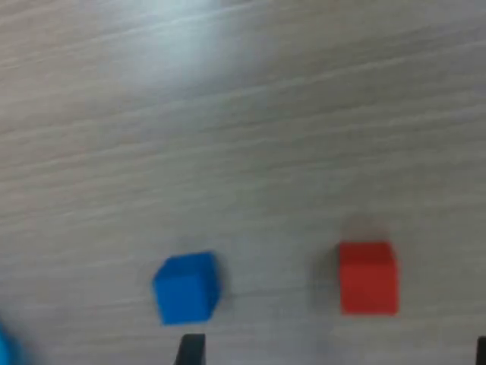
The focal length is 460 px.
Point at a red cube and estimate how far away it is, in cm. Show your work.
Location: (368, 270)
Opposite edges: (369, 242), (369, 314)
Span in the image = 314 − 242 = 72 px
Actual span ≈ 3.4 cm
Distance from the camera = focal length × actual span / span in the image = 460 × 3.4 / 72 = 21.7 cm
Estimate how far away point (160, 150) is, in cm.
23.9
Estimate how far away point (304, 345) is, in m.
0.254
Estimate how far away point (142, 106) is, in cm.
23.4
